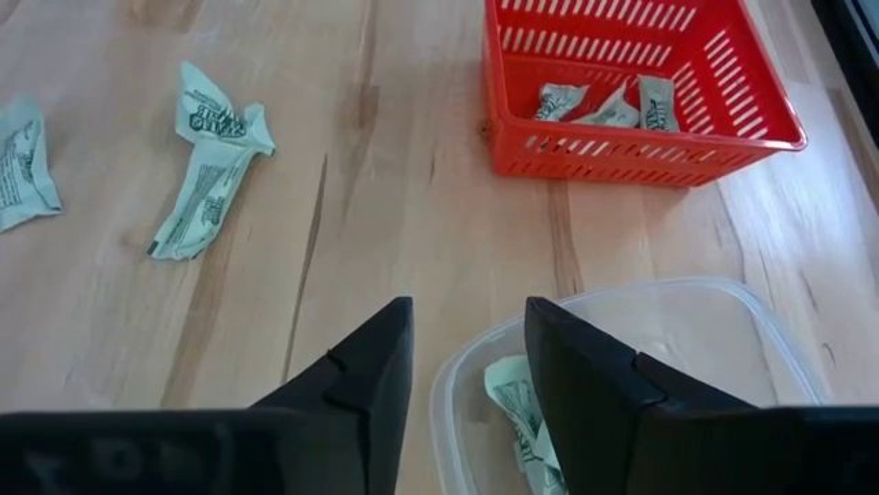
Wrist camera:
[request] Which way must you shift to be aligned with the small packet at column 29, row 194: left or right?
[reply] left
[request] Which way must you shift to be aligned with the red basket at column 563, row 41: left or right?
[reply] right
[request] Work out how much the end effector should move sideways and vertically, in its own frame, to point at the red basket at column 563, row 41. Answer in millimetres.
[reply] right: 66, up: 76
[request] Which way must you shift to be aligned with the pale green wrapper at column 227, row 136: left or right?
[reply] left
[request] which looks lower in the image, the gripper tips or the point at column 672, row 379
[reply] the point at column 672, row 379
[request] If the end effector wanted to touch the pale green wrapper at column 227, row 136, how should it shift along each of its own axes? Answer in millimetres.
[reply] left: 111, up: 29, forward: 123
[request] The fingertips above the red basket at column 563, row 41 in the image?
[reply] no
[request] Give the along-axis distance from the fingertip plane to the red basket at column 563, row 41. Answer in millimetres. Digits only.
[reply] 201
